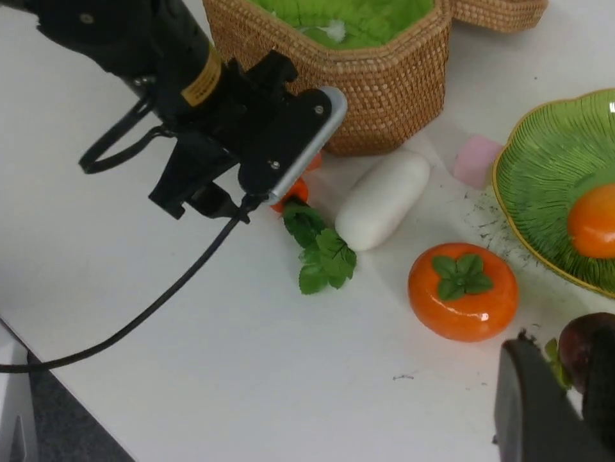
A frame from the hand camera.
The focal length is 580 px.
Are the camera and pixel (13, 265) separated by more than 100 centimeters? nope
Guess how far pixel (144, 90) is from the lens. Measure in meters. 0.357 meters
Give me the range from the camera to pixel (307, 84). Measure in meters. 0.554 meters
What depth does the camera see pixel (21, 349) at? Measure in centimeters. 55.0 centimeters
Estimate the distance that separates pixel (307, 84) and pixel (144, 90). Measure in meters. 0.227 meters
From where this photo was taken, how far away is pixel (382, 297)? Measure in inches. 20.2 inches
